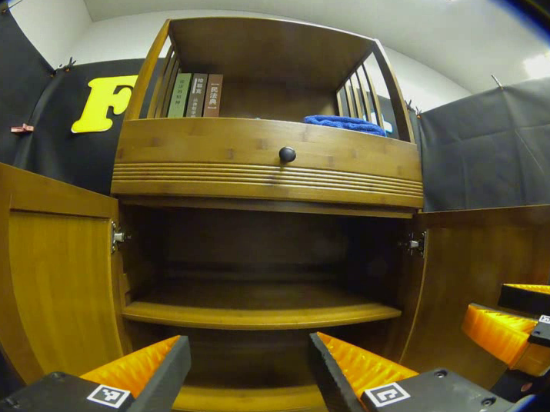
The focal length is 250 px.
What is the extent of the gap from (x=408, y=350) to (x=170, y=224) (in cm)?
73.5

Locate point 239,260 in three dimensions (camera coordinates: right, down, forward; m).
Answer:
(-0.107, 0.192, 0.733)

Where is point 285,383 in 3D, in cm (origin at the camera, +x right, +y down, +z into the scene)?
(4.7, 53.8, 49.8)

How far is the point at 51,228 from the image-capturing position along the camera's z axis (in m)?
0.158

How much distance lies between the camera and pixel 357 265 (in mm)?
653

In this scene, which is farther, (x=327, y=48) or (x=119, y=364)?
(x=327, y=48)

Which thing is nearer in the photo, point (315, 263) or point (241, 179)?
point (241, 179)

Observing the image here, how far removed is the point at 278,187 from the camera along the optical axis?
0.384 m

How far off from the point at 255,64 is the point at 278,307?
81.4 cm

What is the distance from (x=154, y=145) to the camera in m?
0.361

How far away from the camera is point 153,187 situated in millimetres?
349

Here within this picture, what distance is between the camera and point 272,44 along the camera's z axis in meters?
0.592

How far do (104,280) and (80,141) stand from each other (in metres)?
0.737

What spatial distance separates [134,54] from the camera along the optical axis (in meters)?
0.811

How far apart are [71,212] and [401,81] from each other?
1786mm

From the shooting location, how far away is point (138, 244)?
0.456 metres

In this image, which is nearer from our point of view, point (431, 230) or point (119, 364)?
point (119, 364)
